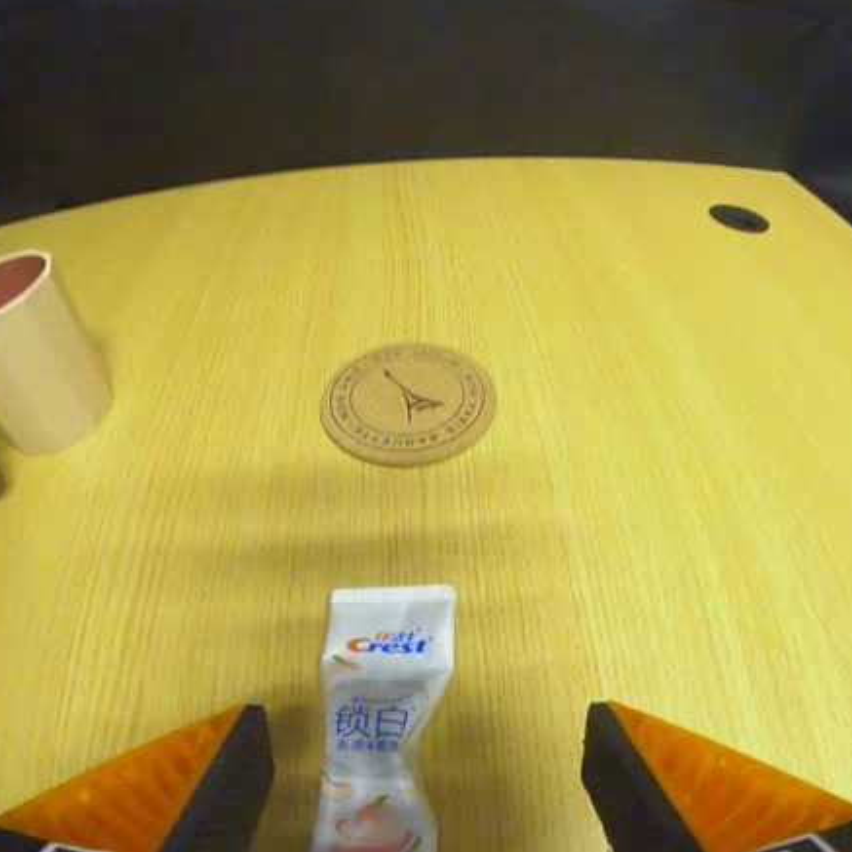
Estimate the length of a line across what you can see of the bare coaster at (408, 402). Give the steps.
Real size ≈ 9.7 cm
Edge pixels: (322, 405), (496, 405)
Size in pixels = 496 - 322 = 174 px
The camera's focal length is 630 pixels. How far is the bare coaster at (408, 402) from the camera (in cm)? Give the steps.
Depth = focal length * real size / size in pixels = 630 * 9.7 / 174 = 35.1 cm
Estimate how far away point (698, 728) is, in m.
0.21
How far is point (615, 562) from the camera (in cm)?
27.0
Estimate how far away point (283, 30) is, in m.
0.40
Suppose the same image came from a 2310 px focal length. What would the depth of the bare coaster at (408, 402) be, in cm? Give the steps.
Depth = focal length * real size / size in pixels = 2310 * 9.7 / 174 = 128.8 cm
